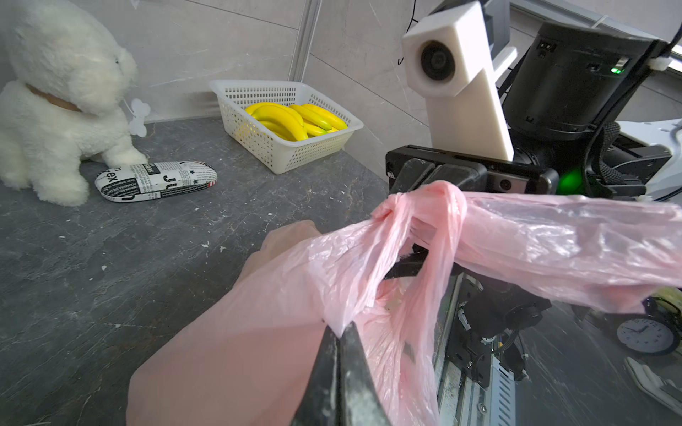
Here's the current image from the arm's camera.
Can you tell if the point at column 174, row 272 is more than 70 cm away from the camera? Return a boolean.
false

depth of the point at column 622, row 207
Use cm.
8.8

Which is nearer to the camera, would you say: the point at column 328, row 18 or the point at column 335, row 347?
point at column 335, row 347

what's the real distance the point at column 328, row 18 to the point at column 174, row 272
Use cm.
77.2

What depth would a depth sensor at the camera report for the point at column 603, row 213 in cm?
8.8

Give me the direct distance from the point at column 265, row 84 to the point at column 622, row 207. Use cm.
71.8

